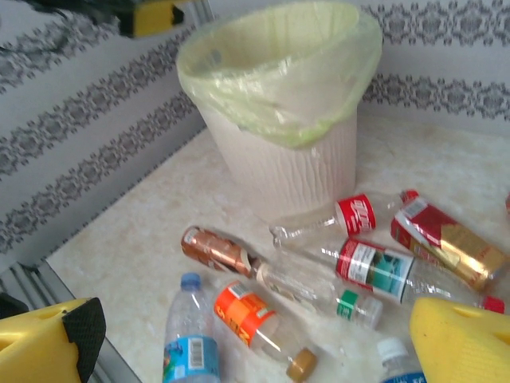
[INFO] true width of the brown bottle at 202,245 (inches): 2.1
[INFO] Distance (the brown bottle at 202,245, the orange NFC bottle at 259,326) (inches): 6.8
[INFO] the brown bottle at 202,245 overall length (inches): 5.5
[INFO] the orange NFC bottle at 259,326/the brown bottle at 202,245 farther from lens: brown bottle
